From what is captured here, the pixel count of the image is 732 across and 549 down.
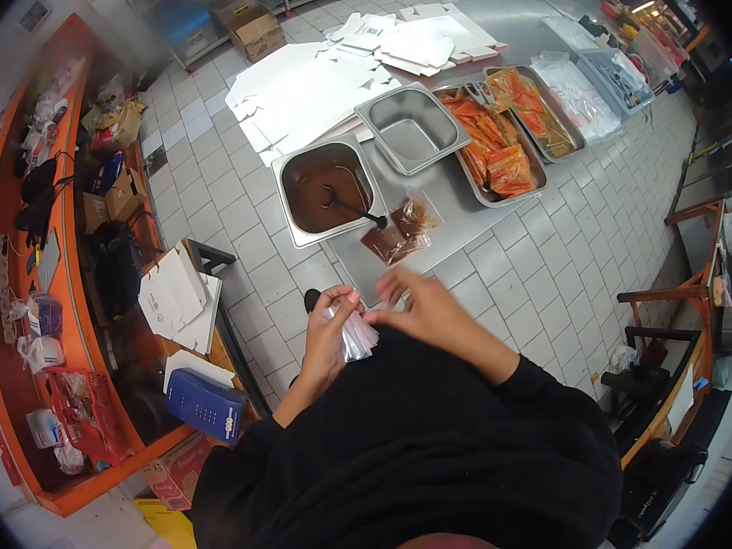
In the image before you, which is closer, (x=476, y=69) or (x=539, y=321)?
(x=476, y=69)

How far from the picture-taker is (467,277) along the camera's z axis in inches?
52.57

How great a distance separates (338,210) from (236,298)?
3.567 ft

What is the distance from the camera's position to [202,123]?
4.838ft

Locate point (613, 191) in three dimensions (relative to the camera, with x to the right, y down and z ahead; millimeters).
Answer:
(1911, -617, 1458)

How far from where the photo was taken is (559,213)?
1.432 meters

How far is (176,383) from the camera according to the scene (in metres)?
0.774

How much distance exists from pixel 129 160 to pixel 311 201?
178.0 centimetres

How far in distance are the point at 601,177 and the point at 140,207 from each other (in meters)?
3.170

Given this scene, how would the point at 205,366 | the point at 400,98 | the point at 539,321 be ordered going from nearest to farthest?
the point at 400,98, the point at 205,366, the point at 539,321

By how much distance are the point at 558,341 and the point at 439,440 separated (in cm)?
162.3

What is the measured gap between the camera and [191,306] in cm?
90.1

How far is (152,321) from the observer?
35.05 inches

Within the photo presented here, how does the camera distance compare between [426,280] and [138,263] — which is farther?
[138,263]

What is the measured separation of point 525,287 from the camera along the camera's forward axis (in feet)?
4.502

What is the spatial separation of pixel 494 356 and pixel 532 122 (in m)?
0.620

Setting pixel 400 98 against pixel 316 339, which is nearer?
pixel 316 339

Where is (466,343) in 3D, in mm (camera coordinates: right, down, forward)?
(119, 82, 313)

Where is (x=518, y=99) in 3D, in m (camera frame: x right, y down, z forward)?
(0.420, -0.467, 0.571)

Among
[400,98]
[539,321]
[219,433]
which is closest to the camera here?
[400,98]

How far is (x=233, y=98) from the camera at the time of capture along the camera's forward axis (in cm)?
56.1

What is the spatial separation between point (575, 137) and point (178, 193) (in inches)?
78.15

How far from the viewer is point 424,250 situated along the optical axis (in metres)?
0.541
